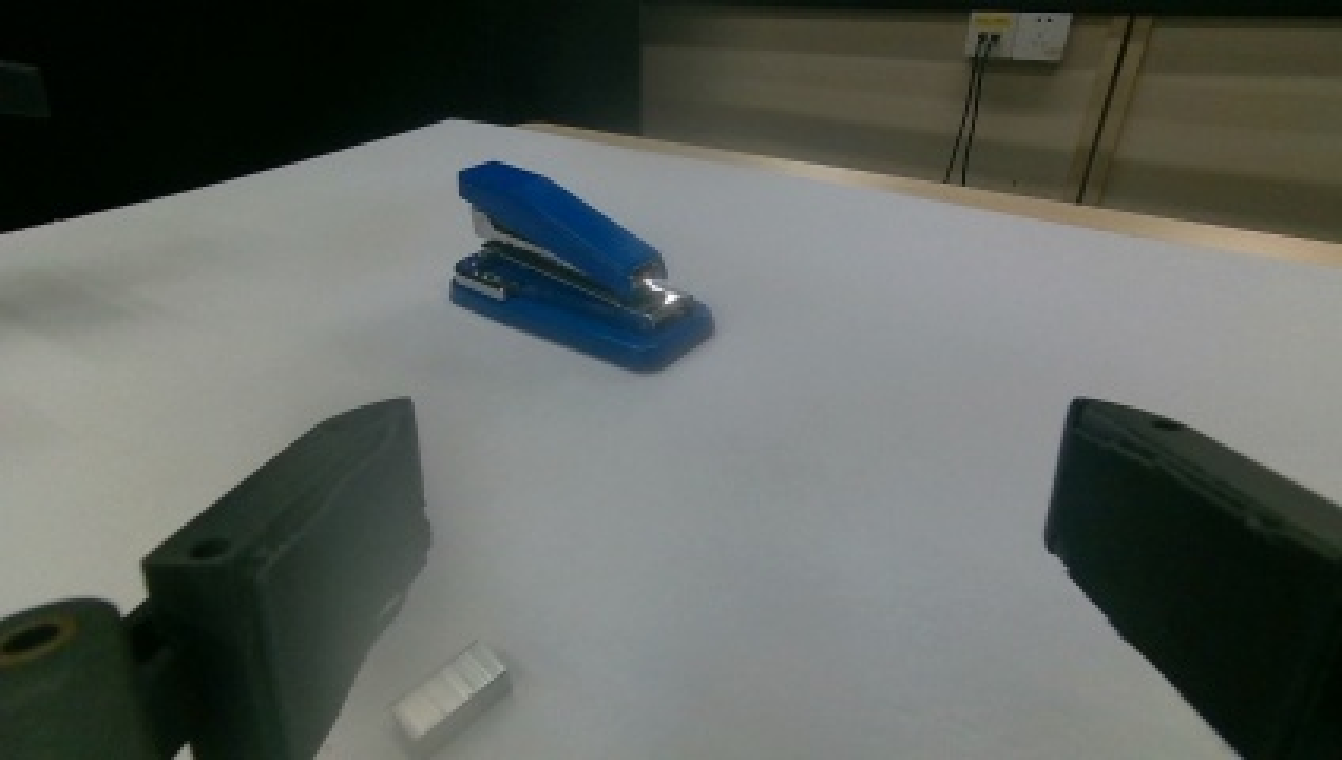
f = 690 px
When a scanner sweeps this picture from top to bottom, does it reach the small silvery ribbed strip at (435,710) earlier than the blue stapler at (561,277)? Answer in JSON. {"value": "no"}
I want a half-size crop that excludes the small silvery ribbed strip at (435,710). Which half do I discard, left or right? Answer in JSON. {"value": "left"}
Which vertical edge of the picture, right or left, is nearest to the small silvery ribbed strip at (435,710)? Answer in JSON. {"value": "left"}
If a sensor reports each object's distance from the lens in meters, which reading would be higher, the blue stapler at (561,277) or the small silvery ribbed strip at (435,710)? Answer in JSON. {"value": "the blue stapler"}
